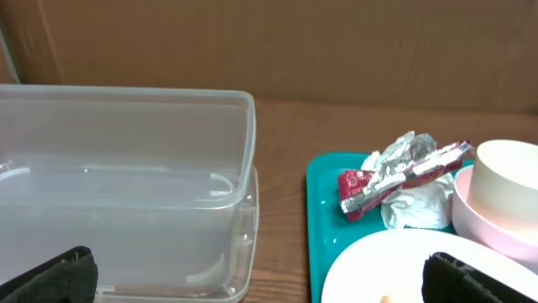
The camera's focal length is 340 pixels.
Hey, the gripper's getting a bit close to the white plate at pixel column 377, row 269 — which way should it scoot sideways to back off?
Answer:
left
Should the red-and-white wrapper at pixel column 364, row 186 be moved right or left so that it lands in the horizontal middle of the photo?
Answer:
left
Which way should the gripper move sideways to get away from the teal serving tray at pixel column 334, row 233, left or right?
Answer:
left
For the gripper to move toward the white plate at pixel column 377, row 269, is the correct image-space direction up or down?
Answer:
down
